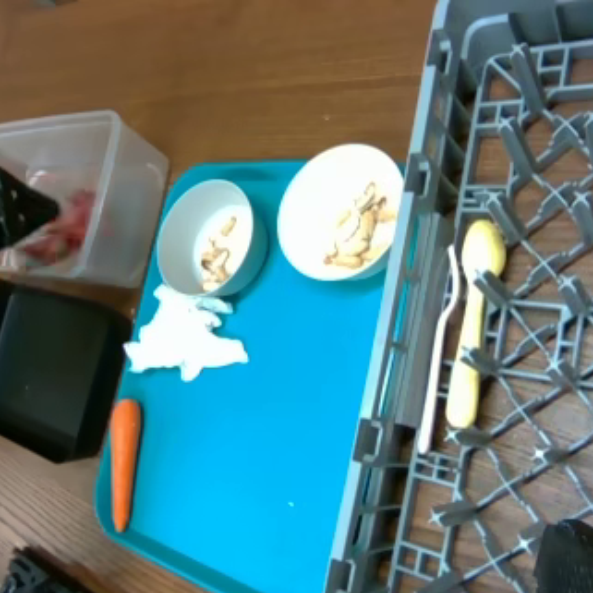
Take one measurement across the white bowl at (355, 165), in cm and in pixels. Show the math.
True size ≈ 11.8 cm
Edge pixels: (323, 279), (353, 145)
Apparent size = sqrt((353 - 323)^2 + (279 - 145)^2) = 137 px
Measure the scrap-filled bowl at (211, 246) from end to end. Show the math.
True size ≈ 11.6 cm
Edge pixels: (211, 180), (211, 294)
Apparent size = 294 - 180 = 114 px
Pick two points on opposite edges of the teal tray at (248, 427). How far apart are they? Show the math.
True size ≈ 41.5 cm
Edge pixels: (200, 584), (287, 161)
Apparent size = sqrt((287 - 200)^2 + (584 - 161)^2) = 432 px
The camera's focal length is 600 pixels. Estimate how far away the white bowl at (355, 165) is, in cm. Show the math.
Depth = focal length * true size / apparent size = 600 * 11.8 / 137 = 51.7 cm
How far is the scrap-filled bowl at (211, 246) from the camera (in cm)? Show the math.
Depth = focal length * true size / apparent size = 600 * 11.6 / 114 = 61.1 cm
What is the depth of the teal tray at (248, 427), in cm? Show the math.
Depth = focal length * true size / apparent size = 600 * 41.5 / 432 = 57.6 cm
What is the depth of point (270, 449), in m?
0.55
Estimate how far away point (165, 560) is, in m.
0.59
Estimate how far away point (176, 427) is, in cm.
62.2
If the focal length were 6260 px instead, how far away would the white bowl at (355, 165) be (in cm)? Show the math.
Depth = focal length * true size / apparent size = 6260 * 11.8 / 137 = 539.2 cm
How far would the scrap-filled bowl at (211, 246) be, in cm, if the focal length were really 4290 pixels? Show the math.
Depth = focal length * true size / apparent size = 4290 * 11.6 / 114 = 436.5 cm
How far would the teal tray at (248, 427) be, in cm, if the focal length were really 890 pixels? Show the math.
Depth = focal length * true size / apparent size = 890 * 41.5 / 432 = 85.5 cm
